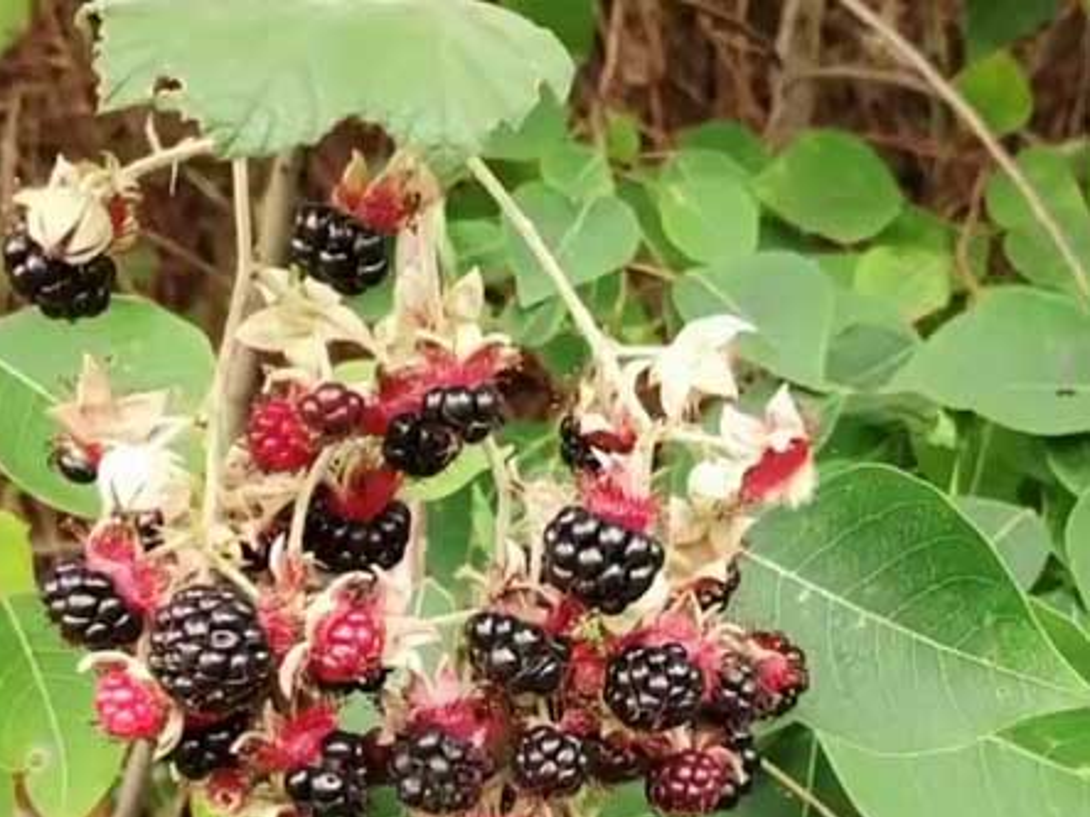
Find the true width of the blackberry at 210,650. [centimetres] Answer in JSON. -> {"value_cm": 1.4}
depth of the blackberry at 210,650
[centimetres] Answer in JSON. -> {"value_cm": 37.1}
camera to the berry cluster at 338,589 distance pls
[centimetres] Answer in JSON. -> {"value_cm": 38.2}
